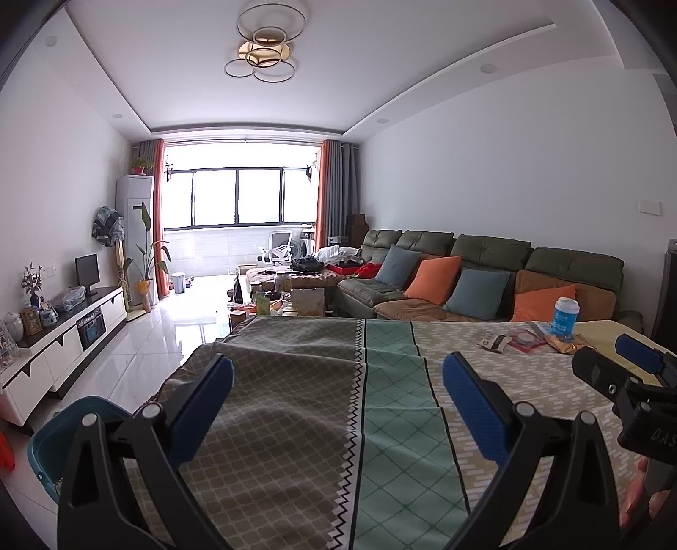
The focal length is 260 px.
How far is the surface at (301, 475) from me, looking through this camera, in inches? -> 6.3 inches
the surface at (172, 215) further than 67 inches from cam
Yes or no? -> Yes
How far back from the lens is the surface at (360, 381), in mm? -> 298 millimetres
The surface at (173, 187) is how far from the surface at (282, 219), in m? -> 2.303 metres
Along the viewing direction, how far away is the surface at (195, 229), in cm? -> 425.3 centimetres
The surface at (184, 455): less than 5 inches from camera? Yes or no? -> Yes
